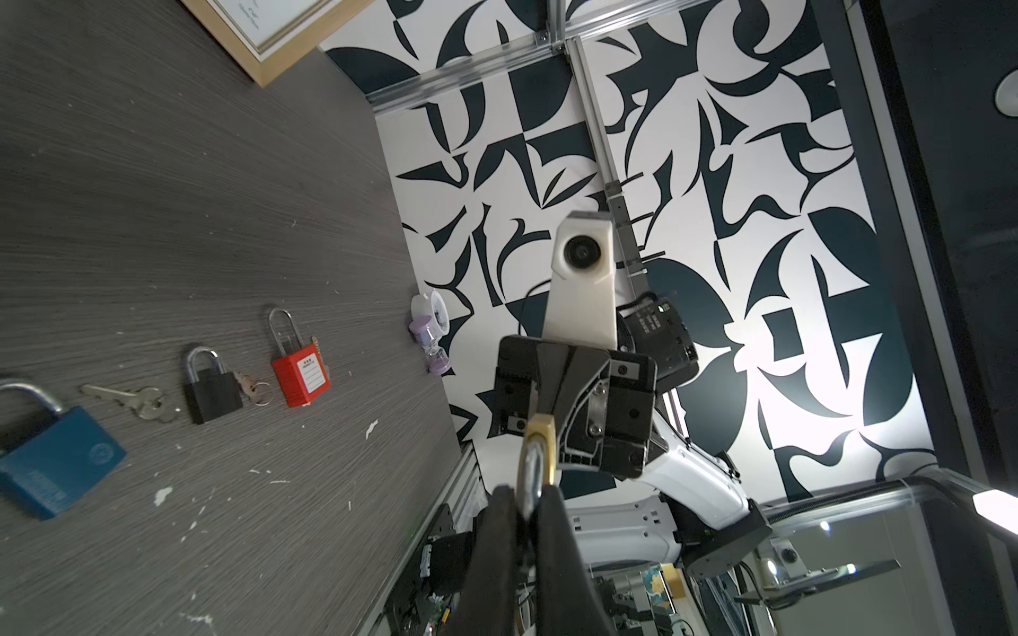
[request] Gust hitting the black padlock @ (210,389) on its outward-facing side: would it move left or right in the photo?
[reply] right
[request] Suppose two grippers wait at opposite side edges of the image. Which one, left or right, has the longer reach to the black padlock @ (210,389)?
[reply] right
